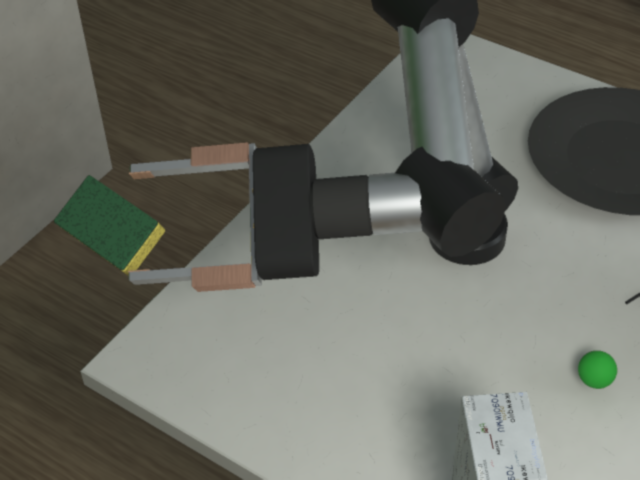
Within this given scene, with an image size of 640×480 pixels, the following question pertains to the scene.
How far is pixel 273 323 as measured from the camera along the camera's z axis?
1.329 m

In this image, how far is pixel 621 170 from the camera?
1.492 meters

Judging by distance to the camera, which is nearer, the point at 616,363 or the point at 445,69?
the point at 445,69

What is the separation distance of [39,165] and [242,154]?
138.7 centimetres

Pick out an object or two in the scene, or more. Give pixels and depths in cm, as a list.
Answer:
- ball (597, 369): 122.5 cm

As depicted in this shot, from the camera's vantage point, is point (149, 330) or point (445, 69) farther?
point (149, 330)

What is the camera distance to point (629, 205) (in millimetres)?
1433

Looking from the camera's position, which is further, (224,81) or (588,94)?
(224,81)

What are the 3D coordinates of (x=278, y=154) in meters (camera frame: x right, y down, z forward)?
(-0.039, -0.080, 1.047)

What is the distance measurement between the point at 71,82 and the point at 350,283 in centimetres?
117.5

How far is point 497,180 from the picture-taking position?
1.298 m

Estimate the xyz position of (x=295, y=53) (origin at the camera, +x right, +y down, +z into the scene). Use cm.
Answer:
(-6.3, -47.8, 286.7)

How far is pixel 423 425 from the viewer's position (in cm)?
122.5

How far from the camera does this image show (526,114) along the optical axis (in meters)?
1.581

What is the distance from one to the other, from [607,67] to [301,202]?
1.958 m

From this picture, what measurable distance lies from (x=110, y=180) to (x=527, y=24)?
1.171 meters

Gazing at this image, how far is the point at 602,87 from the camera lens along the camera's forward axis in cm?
158.9

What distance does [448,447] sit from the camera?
1205mm
